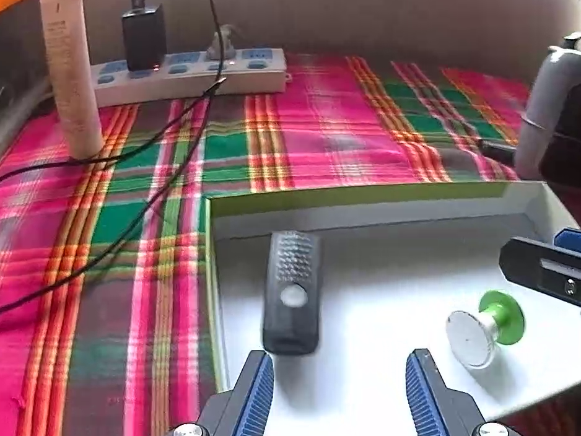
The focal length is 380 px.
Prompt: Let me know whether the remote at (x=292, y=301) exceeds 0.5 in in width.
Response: Yes

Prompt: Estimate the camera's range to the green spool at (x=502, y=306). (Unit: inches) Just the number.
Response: 7.2

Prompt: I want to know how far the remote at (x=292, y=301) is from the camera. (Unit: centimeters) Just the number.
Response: 17.8

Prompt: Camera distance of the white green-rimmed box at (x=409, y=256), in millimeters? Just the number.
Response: 236

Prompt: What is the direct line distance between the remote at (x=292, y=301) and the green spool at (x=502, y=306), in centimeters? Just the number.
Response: 10.6

